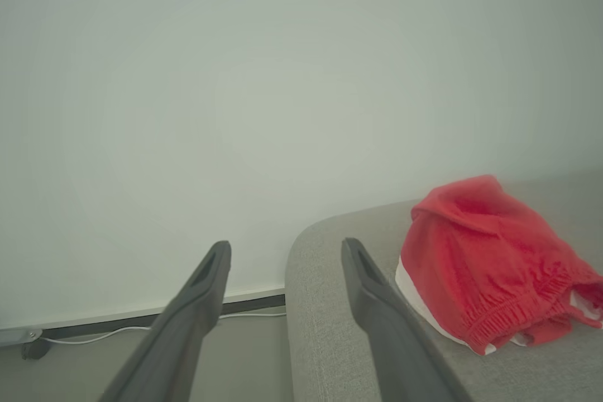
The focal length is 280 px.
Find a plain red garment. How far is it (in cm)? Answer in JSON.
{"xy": [504, 283], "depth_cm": 20.1}
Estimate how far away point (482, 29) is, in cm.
48.6
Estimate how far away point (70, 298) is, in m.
0.775
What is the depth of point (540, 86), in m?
0.542
